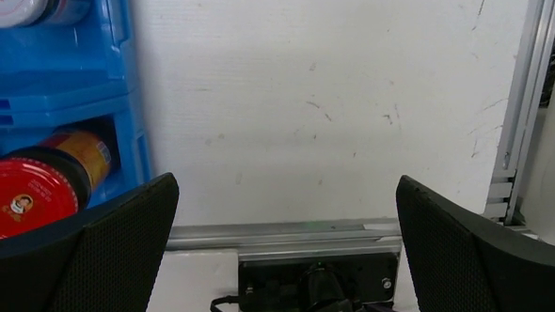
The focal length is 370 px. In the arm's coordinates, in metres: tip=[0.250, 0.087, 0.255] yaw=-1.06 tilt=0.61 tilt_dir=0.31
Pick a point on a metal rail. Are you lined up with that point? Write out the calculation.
Metal rail: at (536, 53)
Going straight down, the gripper lands at: (262, 91)
Offset right in the image ≈ 0.324 m
Offset up in the image ≈ 0.041 m
Image right, in the arm's axes = (cos(yaw), sin(yaw)) = (cos(-1.06), sin(-1.06)) = (0.489, -0.872)
Image up, in the arm's axes = (-sin(yaw), cos(yaw)) = (0.872, 0.489)
Move = offset right × image right + offset up × image up = 0.324 × (0.489, -0.872) + 0.041 × (0.872, 0.489) = (0.194, -0.262) m
Target = tip + move = (0.250, 0.087) + (0.194, -0.262) = (0.444, -0.175) m
Distance to move = √(0.194² + (-0.262)²) = 0.326 m
Lined up (within 0.02 m)? 0.326 ≥ 0.02, so no
